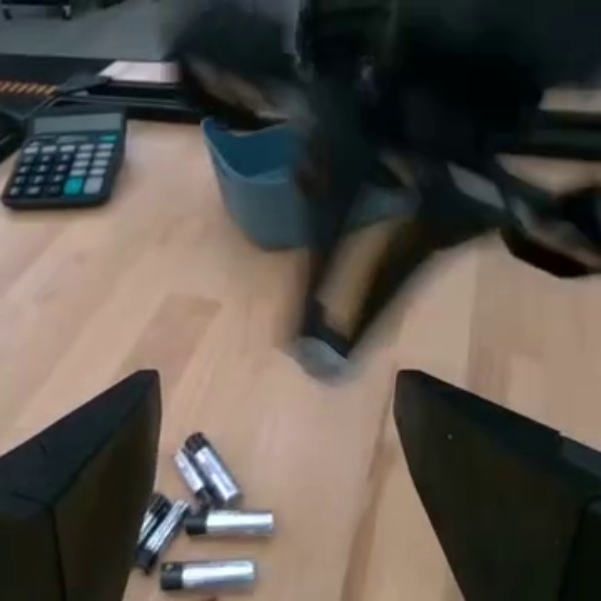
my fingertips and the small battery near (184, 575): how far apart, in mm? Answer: 212 millimetres.
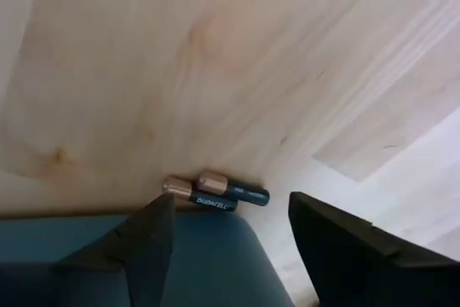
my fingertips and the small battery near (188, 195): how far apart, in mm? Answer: 42 millimetres.
